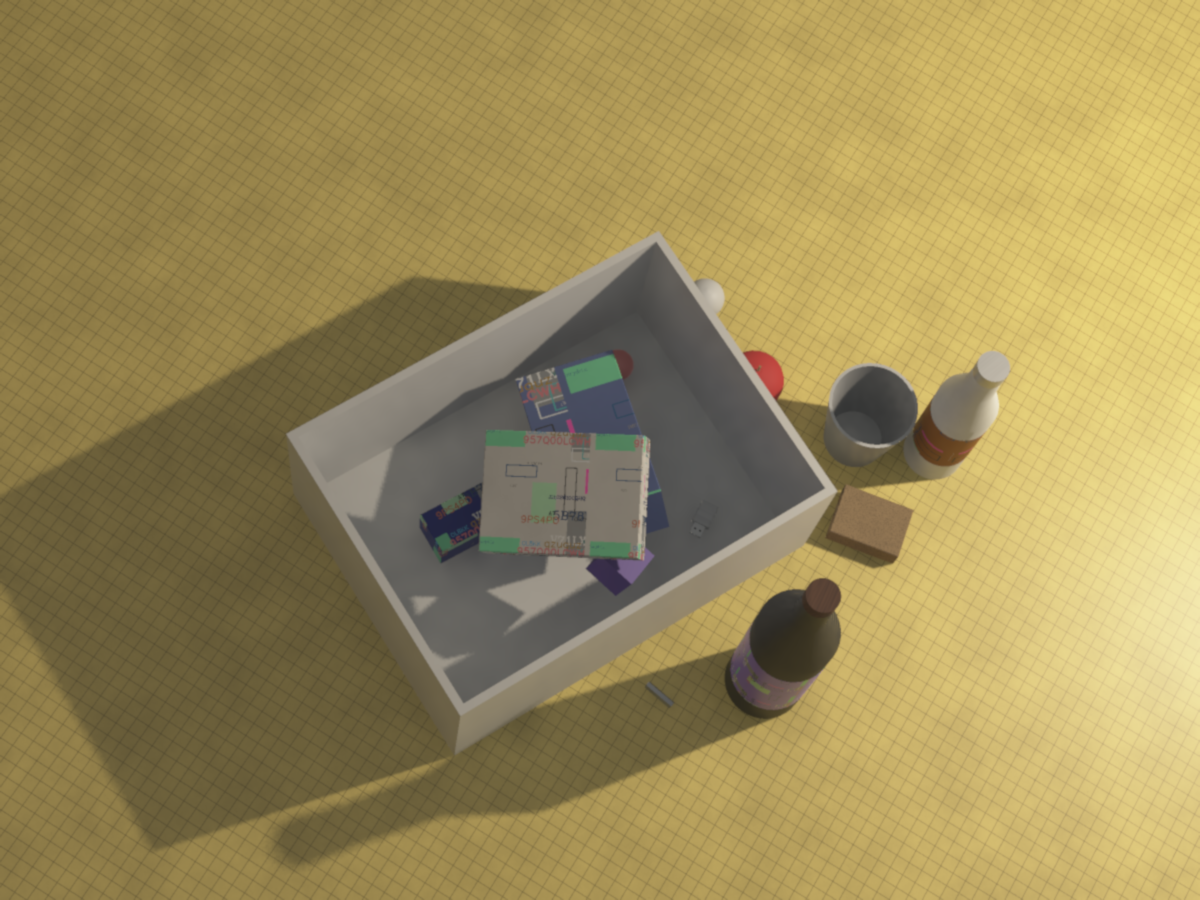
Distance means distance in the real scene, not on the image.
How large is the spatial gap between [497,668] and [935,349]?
1.839ft

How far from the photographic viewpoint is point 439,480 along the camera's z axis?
2.112 meters

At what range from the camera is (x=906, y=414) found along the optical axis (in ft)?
6.911

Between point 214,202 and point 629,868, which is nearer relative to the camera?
point 629,868

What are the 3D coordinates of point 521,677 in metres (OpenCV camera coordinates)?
(-0.068, 0.198, 1.883)

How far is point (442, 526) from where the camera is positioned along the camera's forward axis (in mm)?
2054

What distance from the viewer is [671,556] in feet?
6.918

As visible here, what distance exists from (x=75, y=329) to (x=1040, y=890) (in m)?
1.076

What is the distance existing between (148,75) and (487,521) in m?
0.649

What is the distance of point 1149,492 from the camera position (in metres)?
2.182

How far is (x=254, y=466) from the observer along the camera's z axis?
2.102 metres

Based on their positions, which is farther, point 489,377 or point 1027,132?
point 1027,132

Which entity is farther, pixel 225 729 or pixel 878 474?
pixel 878 474

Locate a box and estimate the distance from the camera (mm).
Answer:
[564,494], 1931 mm

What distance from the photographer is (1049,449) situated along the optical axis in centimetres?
218.7

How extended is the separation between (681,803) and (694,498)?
0.988ft

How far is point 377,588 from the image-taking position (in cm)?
192.0

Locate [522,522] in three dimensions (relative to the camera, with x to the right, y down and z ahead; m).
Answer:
(-0.069, 0.065, 1.934)
